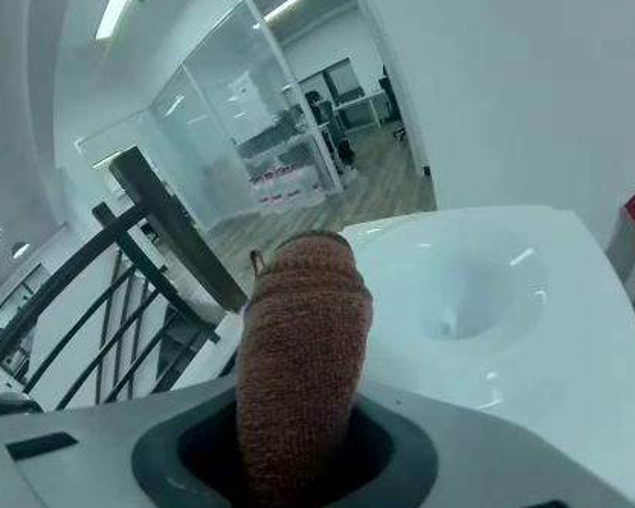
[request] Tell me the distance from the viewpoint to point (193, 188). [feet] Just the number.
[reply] 11.7
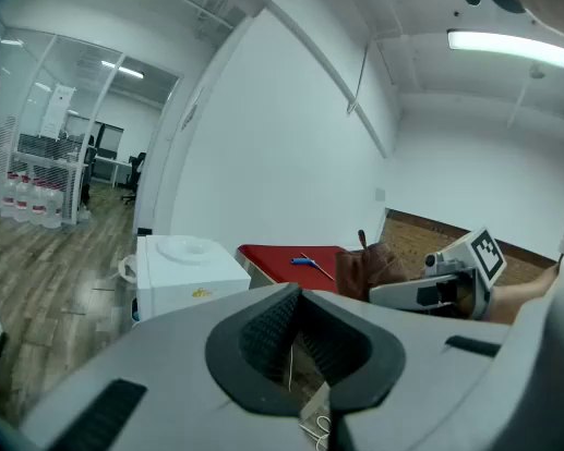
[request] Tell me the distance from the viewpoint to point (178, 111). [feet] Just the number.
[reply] 6.0
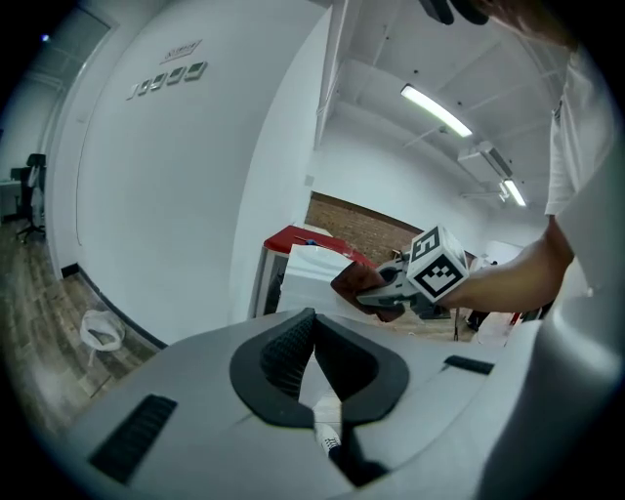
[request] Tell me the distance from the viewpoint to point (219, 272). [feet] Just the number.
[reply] 1.5
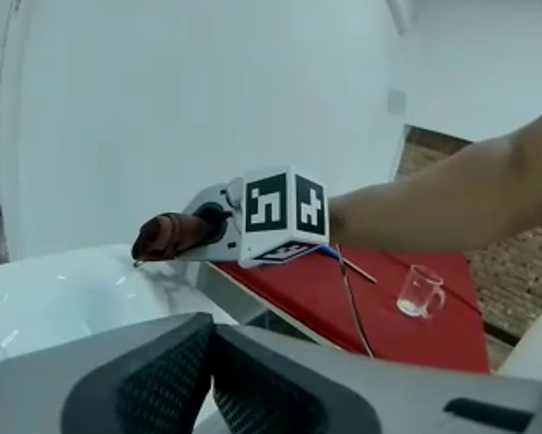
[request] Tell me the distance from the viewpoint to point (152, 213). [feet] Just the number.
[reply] 2.0
